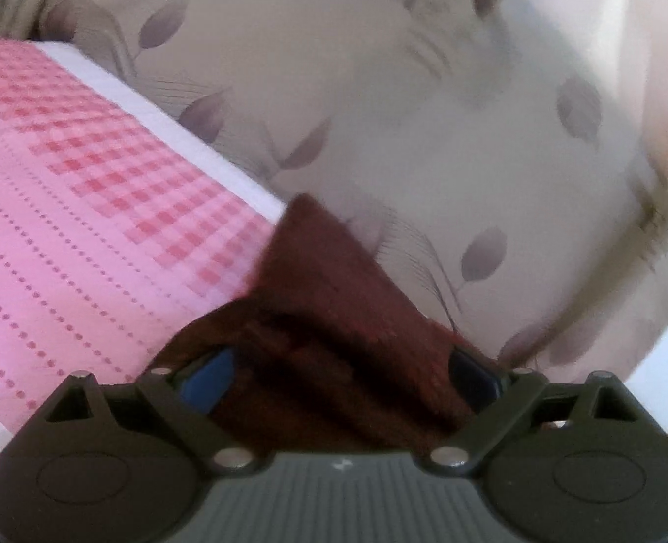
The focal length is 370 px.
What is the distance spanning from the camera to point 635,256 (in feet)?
1.292

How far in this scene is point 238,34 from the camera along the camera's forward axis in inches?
13.59

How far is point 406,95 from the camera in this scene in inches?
14.30

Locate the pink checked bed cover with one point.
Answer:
(76,209)

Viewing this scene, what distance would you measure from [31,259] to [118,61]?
14.22 inches

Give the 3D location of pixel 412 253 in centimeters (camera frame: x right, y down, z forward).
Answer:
(9.5, -2.1, 44.9)

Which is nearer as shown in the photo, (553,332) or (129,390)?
(129,390)

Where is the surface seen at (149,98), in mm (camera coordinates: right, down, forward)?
(-223, -204, 373)

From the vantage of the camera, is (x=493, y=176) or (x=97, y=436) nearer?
(x=97, y=436)

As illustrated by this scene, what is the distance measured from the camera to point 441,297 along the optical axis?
473mm

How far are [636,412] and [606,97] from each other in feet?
1.530

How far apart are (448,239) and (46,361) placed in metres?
0.420

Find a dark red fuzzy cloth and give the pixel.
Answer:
(327, 308)

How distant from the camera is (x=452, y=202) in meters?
0.419

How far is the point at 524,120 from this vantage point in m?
0.368

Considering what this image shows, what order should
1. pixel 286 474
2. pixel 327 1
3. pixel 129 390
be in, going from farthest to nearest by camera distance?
pixel 327 1 → pixel 129 390 → pixel 286 474

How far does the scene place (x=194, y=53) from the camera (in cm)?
35.5

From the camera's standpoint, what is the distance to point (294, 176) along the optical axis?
15.94 inches

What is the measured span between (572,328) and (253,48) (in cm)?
55.1
